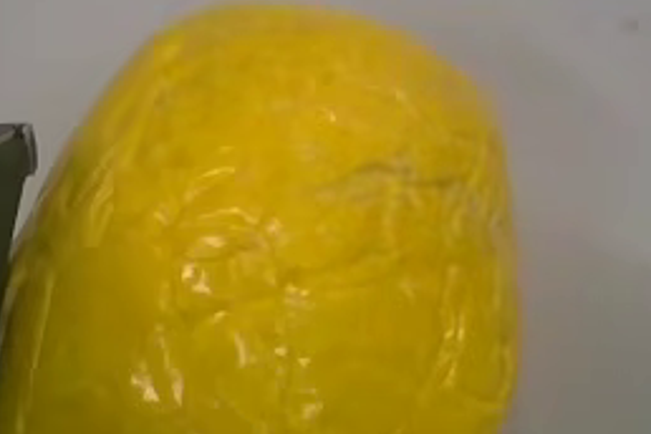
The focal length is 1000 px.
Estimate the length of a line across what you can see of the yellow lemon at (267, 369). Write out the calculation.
Physical span ≈ 4.2 cm
Edges: (11, 312), (498, 422)
Span in pixels = √((498 - 11)² + (422 - 312)²) = 499 px
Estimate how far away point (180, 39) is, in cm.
9.7
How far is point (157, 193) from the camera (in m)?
0.082
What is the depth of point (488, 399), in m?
0.085
